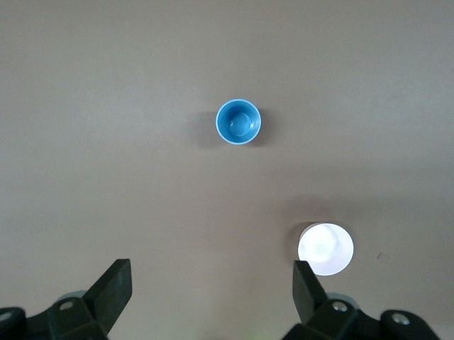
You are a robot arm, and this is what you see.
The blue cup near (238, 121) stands 7.3 cm high.
